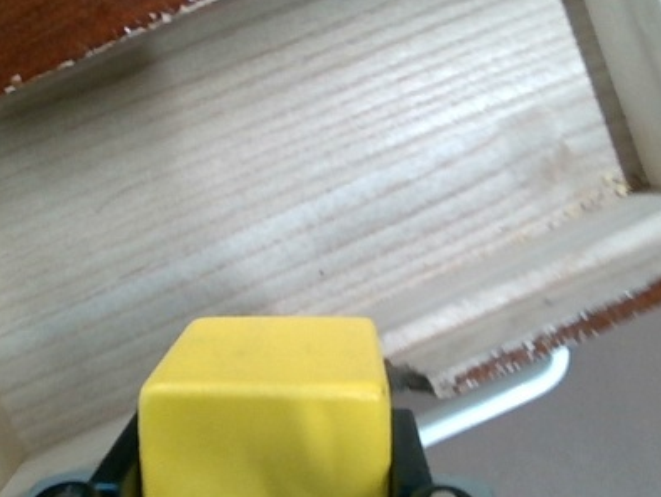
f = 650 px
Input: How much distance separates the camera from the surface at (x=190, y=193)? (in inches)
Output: Its depth is about 10.9 in.
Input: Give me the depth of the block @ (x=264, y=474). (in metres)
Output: Approximately 0.133 m.
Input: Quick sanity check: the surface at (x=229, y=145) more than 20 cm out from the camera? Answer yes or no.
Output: yes
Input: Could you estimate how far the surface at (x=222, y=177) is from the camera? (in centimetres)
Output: It's roughly 27.6 cm from the lens.
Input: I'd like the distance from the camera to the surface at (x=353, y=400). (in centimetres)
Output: Depth: 13.1 cm.
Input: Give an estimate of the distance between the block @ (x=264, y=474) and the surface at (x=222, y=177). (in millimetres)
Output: Looks like 165 mm.
